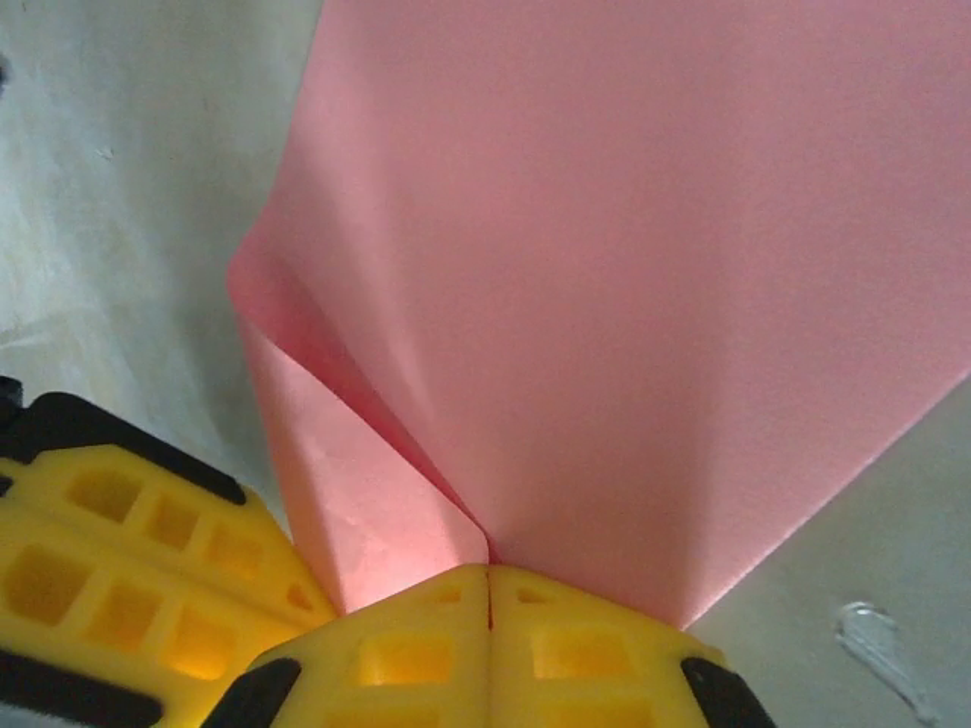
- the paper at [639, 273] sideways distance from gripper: right 1.7 cm
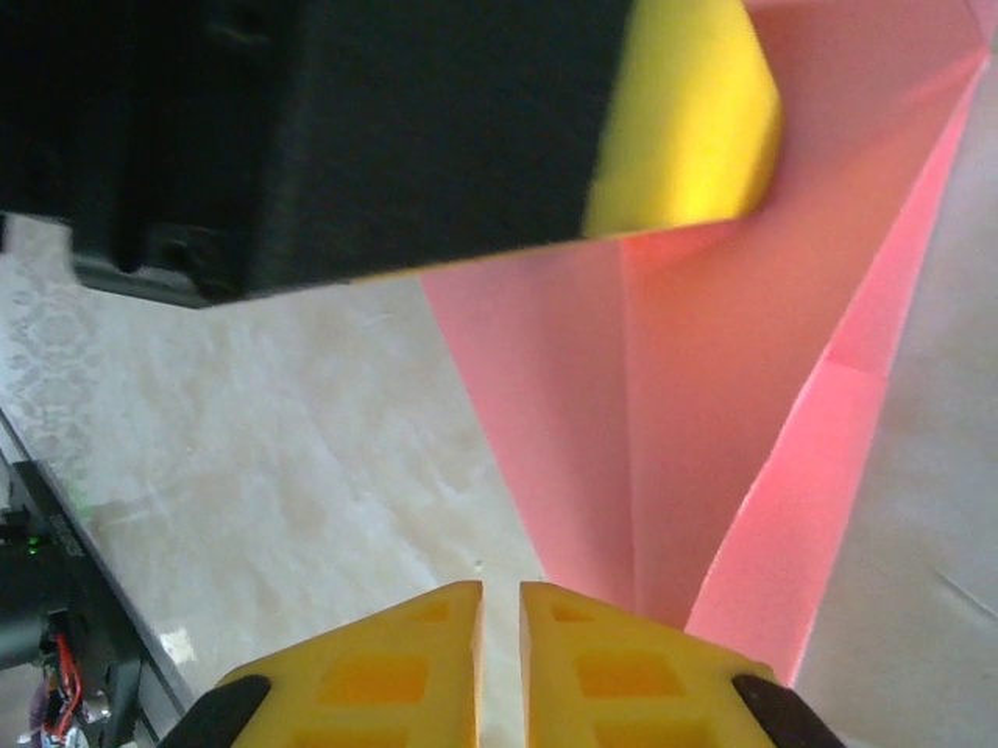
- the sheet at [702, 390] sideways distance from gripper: right 3.2 cm
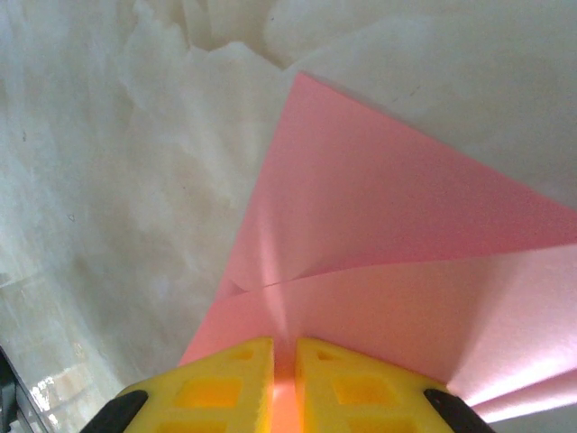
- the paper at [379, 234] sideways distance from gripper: right 1.8 cm
